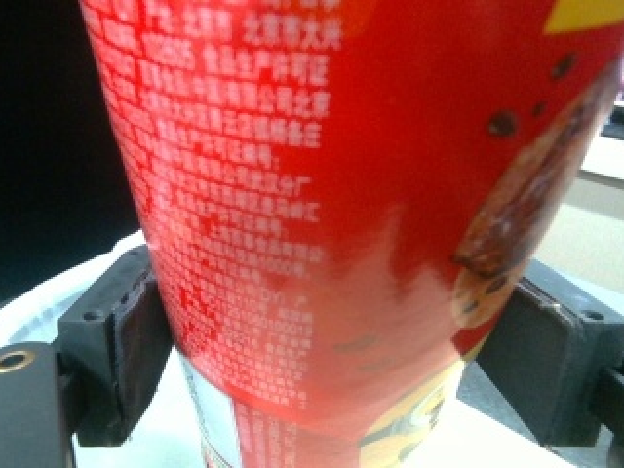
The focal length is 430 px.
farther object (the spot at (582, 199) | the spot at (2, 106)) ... the spot at (582, 199)
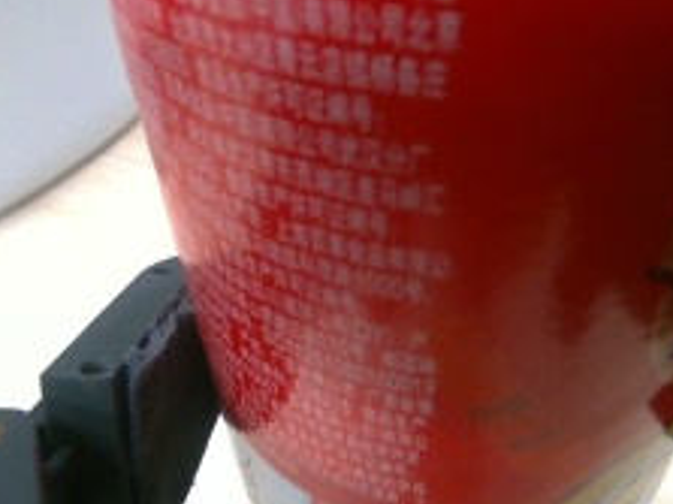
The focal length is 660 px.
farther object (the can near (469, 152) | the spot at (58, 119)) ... the spot at (58, 119)
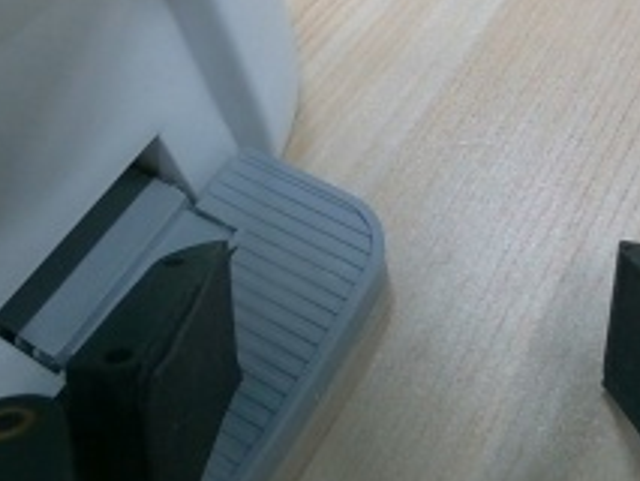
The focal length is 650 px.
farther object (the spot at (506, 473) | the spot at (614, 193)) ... the spot at (614, 193)
